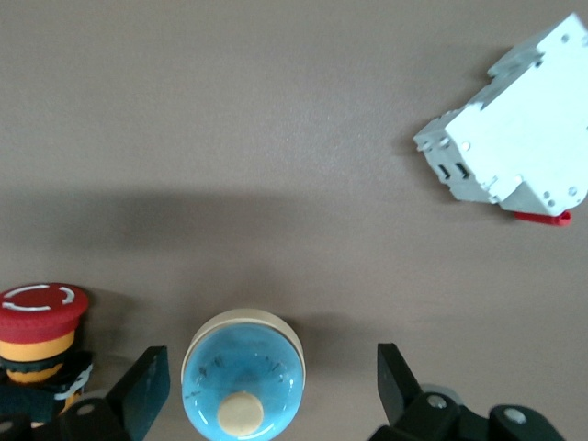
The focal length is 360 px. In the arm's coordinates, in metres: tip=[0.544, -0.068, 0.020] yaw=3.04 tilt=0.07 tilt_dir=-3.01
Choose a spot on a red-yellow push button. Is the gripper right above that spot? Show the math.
Red-yellow push button: pixel (38, 322)
Spot straight below the gripper: (272, 351)
Gap right in the image ≈ -0.098 m
Gap up in the image ≈ 0.020 m
Image right, in the arm's axes = (cos(yaw), sin(yaw)) = (cos(3.04), sin(3.04)) = (-0.995, 0.101)
Image up, in the arm's axes = (-sin(yaw), cos(yaw)) = (-0.101, -0.995)
Move = gap right × image right + gap up × image up = -0.098 × (-0.995, 0.101) + 0.020 × (-0.101, -0.995) = (0.095, -0.030) m
New position = tip + move = (0.544, -0.068) + (0.095, -0.030) = (0.639, -0.098) m
Distance to move = √(0.095² + (-0.030)²) = 0.100 m
Lined up (within 0.02 m)? 0.100 ≥ 0.02, so no
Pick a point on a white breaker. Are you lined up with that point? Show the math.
White breaker: pixel (510, 156)
Spot straight below the gripper: (272, 351)
Gap right in the image ≈ 0.106 m
Gap up in the image ≈ 0.087 m
Image right, in the arm's axes = (cos(yaw), sin(yaw)) = (cos(3.04), sin(3.04)) = (-0.995, 0.101)
Image up, in the arm's axes = (-sin(yaw), cos(yaw)) = (-0.101, -0.995)
Move = gap right × image right + gap up × image up = 0.106 × (-0.995, 0.101) + 0.087 × (-0.101, -0.995) = (-0.114, -0.076) m
New position = tip + move = (0.544, -0.068) + (-0.114, -0.076) = (0.430, -0.144) m
Distance to move = √((-0.114)² + (-0.076)²) = 0.137 m
Lined up (within 0.02 m)? 0.137 ≥ 0.02, so no
